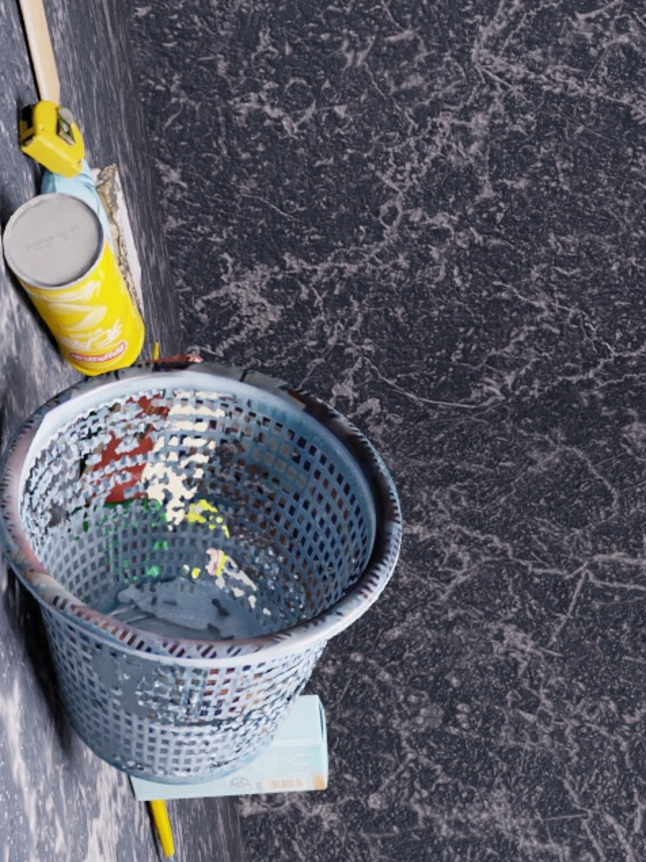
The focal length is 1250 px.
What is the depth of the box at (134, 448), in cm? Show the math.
Edge pixels: (192, 353), (175, 523)
Actual size ≈ 15.0 cm
Size in the image = √((192 - 175)² + (523 - 353)²) = 171 px
Distance from the camera = focal length × actual size / size in the image = 1250 × 15.0 / 171 = 109.6 cm
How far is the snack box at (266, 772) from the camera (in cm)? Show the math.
Edge pixels: (129, 778), (329, 762)
Actual size ≈ 17.3 cm
Size in the image = √((329 - 129)² + (778 - 762)²) = 201 px
Distance from the camera = focal length × actual size / size in the image = 1250 × 17.3 / 201 = 107.6 cm
